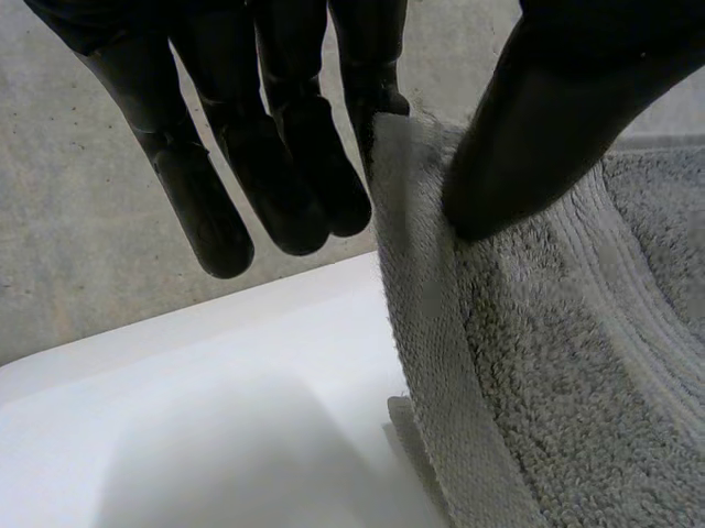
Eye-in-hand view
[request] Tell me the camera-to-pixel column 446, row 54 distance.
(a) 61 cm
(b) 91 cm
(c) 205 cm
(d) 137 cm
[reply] a
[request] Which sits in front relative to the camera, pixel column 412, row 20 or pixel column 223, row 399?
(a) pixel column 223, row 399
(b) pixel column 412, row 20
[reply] a
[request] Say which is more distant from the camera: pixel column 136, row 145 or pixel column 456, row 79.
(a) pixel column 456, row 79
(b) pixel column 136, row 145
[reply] a
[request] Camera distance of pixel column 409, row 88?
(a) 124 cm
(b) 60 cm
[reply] b
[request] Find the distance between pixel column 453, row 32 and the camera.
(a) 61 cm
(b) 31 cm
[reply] a
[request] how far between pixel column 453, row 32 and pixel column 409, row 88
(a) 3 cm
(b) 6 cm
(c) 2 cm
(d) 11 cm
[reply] d
